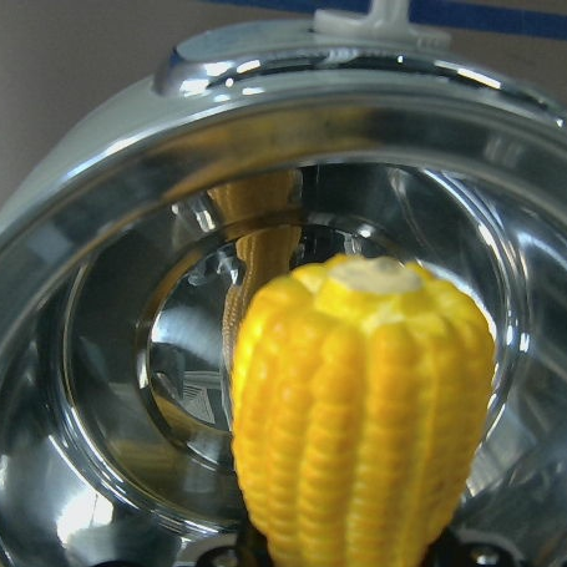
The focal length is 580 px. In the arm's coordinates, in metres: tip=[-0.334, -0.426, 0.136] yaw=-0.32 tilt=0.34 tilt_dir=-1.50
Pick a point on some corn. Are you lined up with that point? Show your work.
Corn: pixel (363, 373)
Spot straight below the gripper: (276, 303)
Gap right in the picture ~ -0.004 m
Gap up in the picture ~ 0.065 m (measured in the arm's xy plane; from this camera angle, the point appears below the landing spot)
Picture right, in the arm's axes = (cos(yaw), sin(yaw)) = (cos(-0.32), sin(-0.32)) = (0.949, -0.315)
Picture up, in the arm's axes = (-sin(yaw), cos(yaw)) = (0.315, 0.949)
Move = gap right * picture right + gap up * picture up = -0.004 * (0.949, -0.315) + 0.065 * (0.315, 0.949) = (0.017, 0.063) m
Target = tip + move = (-0.334, -0.426) + (0.017, 0.063) = (-0.317, -0.363) m
Length of the move = sqrt(0.017**2 + 0.063**2) = 0.065 m
Lined up (within 0.02 m)? 0.065 >= 0.02, so no
